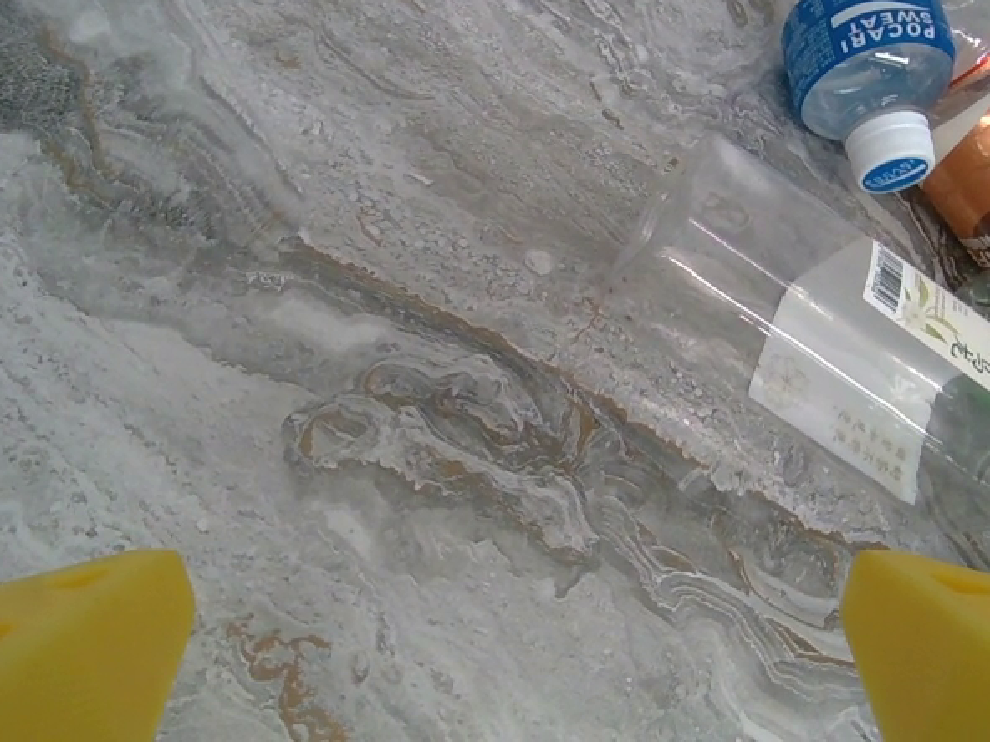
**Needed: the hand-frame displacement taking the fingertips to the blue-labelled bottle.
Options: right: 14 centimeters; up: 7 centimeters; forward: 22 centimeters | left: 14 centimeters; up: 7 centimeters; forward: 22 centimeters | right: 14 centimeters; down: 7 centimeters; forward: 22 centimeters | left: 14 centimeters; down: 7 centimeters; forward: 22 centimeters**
right: 14 centimeters; up: 7 centimeters; forward: 22 centimeters

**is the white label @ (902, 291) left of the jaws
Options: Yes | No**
No

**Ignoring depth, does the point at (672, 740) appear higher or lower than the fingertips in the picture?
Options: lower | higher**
lower

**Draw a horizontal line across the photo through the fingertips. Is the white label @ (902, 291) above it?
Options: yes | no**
yes

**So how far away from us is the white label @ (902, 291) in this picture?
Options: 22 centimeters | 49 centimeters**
22 centimeters

